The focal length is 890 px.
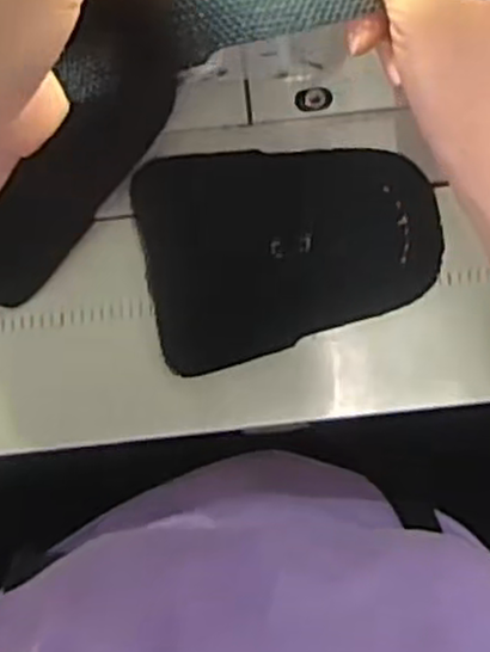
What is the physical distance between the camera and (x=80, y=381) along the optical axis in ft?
1.495

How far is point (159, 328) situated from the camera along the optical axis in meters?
0.450

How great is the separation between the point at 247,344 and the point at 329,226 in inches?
2.86

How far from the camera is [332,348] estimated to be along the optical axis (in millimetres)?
456

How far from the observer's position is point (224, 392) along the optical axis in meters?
0.449

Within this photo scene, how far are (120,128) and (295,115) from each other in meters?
0.089

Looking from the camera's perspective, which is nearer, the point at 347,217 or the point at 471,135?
the point at 471,135

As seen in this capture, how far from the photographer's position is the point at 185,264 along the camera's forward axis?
448 millimetres

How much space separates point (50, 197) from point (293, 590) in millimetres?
227

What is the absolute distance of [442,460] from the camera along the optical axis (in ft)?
1.686

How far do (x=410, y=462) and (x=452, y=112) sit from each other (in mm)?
305

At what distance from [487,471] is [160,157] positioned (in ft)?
0.832

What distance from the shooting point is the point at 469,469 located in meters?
0.510

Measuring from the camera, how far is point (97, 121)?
427 millimetres

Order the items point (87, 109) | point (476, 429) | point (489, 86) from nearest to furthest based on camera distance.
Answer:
point (489, 86), point (87, 109), point (476, 429)

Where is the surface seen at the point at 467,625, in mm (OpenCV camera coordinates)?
(75, 99, 304)

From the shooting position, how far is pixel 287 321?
17.77 inches

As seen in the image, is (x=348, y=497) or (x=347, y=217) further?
(x=348, y=497)

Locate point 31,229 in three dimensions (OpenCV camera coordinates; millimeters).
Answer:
(-105, -48, 439)

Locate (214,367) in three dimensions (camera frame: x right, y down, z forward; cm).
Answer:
(-1.5, 2.0, 44.9)

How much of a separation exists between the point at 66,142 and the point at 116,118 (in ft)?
0.088

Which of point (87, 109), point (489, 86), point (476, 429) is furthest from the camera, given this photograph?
point (476, 429)

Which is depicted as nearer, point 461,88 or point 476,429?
point 461,88
